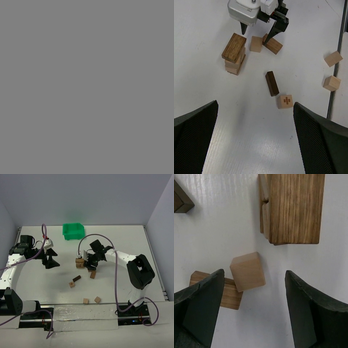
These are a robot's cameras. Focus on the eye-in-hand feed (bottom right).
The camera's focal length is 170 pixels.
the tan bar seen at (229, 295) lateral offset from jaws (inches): left by 1.1
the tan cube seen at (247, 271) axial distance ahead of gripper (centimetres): 1.0
